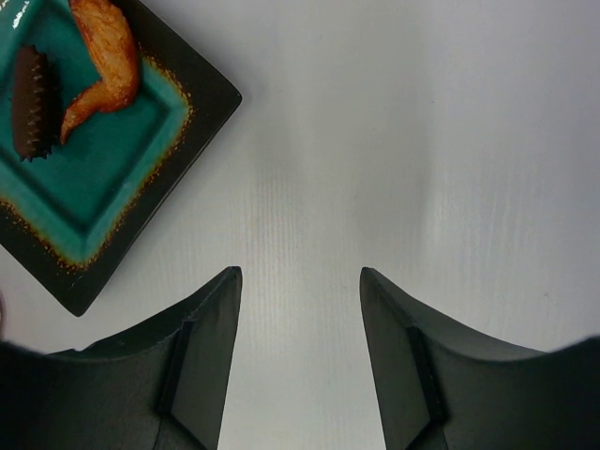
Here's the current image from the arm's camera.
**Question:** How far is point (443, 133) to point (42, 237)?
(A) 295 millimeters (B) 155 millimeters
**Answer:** (A) 295 millimeters

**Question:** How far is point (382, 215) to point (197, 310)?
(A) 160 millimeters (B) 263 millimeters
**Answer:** (A) 160 millimeters

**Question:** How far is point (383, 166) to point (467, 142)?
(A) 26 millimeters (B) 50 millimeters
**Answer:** (B) 50 millimeters

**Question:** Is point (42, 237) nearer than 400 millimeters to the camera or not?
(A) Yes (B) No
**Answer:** (A) Yes

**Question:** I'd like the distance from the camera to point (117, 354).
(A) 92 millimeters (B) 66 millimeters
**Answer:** (B) 66 millimeters

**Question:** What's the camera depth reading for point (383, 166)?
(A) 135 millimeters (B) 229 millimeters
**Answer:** (B) 229 millimeters

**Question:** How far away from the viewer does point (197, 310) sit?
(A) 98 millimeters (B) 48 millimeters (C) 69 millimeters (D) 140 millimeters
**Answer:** (A) 98 millimeters

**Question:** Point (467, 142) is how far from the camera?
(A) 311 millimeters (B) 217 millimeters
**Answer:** (B) 217 millimeters

